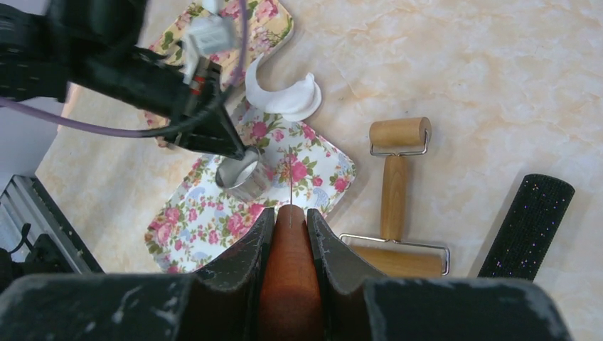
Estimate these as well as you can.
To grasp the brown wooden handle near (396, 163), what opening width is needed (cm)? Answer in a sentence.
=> It measures about 2.4cm.
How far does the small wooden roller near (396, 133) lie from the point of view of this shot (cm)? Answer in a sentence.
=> It's roughly 32.9cm from the lens.
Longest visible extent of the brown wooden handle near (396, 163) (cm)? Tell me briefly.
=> Probably 8.8cm.
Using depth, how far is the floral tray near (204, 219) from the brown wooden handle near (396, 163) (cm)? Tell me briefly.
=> Close to 28.4cm.
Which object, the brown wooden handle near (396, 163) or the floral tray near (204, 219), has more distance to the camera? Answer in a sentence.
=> I'd go with the floral tray.
